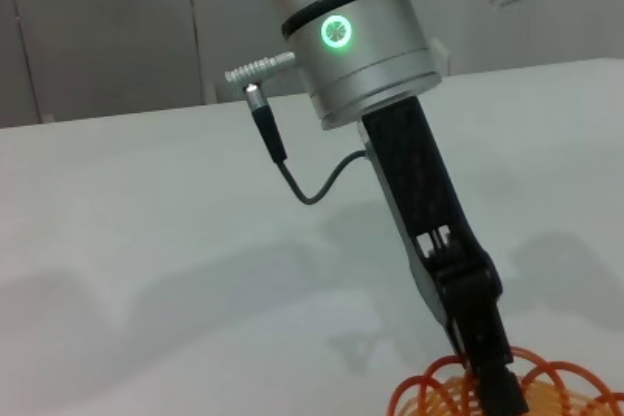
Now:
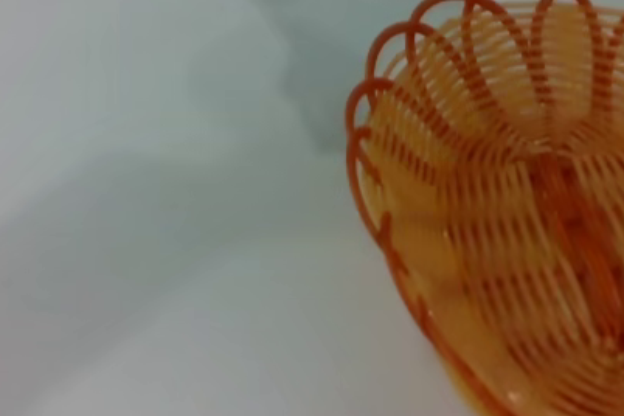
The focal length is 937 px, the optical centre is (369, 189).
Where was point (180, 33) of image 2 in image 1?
[225, 340]
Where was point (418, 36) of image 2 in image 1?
[428, 388]
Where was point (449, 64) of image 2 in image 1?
[448, 413]
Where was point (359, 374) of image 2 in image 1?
out of view
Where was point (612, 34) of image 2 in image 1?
[578, 415]
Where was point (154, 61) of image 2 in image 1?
[200, 361]
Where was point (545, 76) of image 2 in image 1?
out of view
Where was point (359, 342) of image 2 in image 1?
out of view
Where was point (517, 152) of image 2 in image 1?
out of view
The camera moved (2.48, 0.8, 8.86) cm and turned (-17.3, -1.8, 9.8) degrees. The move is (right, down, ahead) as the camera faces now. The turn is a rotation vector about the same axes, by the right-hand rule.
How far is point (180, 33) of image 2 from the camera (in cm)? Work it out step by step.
Match in image 1: (225, 340)
Lens distortion: small
With the camera's turn undone = (225, 340) rotated by (17.3, 1.8, -9.8) degrees = (259, 76)
Disparity in x = 259 − 180 = 79 px
Pixels from centre = 259 − 369 = -110 px
Depth = (focal length × move right − pixels from centre × move ahead) ÷ disparity = (937 × 2.48 − (-110) × 8.86) ÷ 79 = (2323.76 − (-974.6)) ÷ 79 = 3298.36 ÷ 79 = 41.8 cm
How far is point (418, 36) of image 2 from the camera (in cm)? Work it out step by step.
Match in image 1: (428, 388)
Lens distortion: small
With the camera's turn undone = (428, 388) rotated by (17.3, 1.8, -9.8) degrees = (465, 88)
Disparity in y = 88 − 36 = 52 px
Pixels from centre = 88 − 189 = -101 px
Depth = (focal length × move down − pixels from centre × move ahead) ÷ disparity = (937 × 0.8 − (-101) × 8.86) ÷ 52 = (749.6 − (-894.86)) ÷ 52 = 1644.46 ÷ 52 = 31.6 cm
